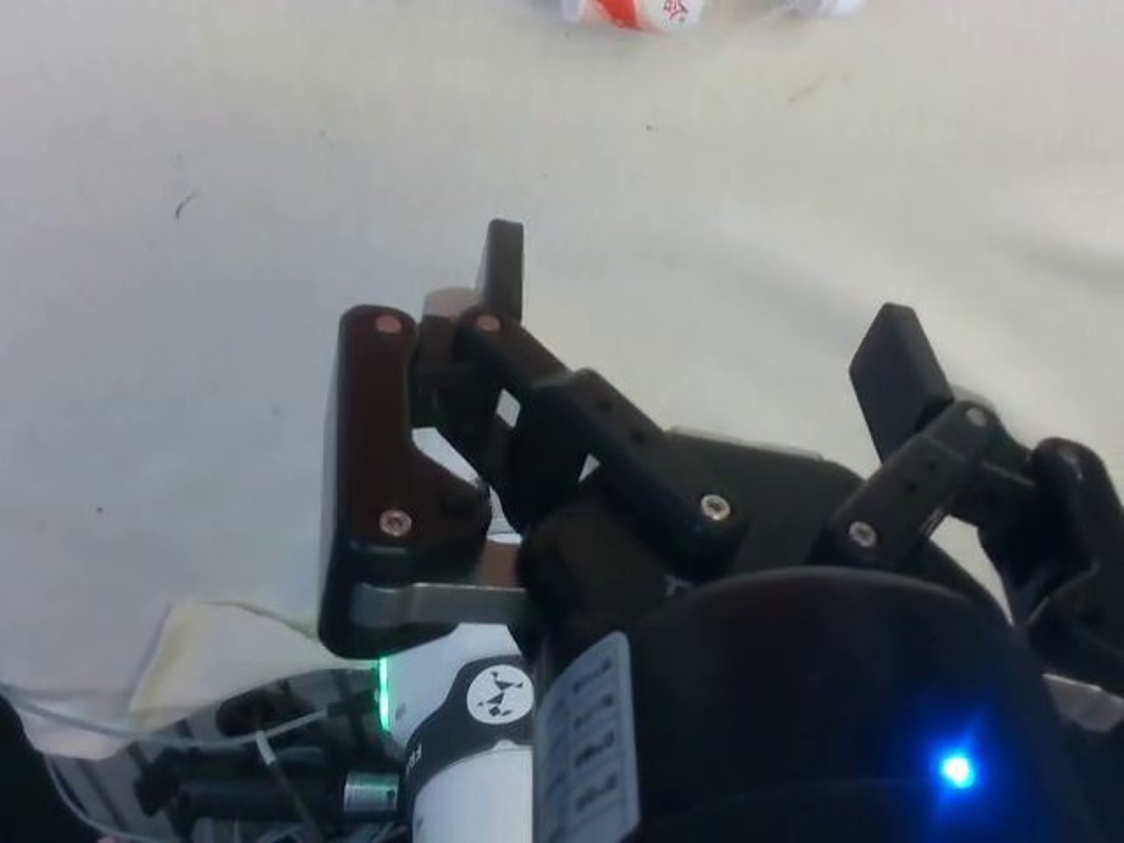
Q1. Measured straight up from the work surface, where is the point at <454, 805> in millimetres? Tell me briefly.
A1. Measured up from the work surface, the point at <454, 805> is at 178mm.

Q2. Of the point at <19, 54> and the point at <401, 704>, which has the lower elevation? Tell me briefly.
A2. The one that's lower is the point at <19, 54>.

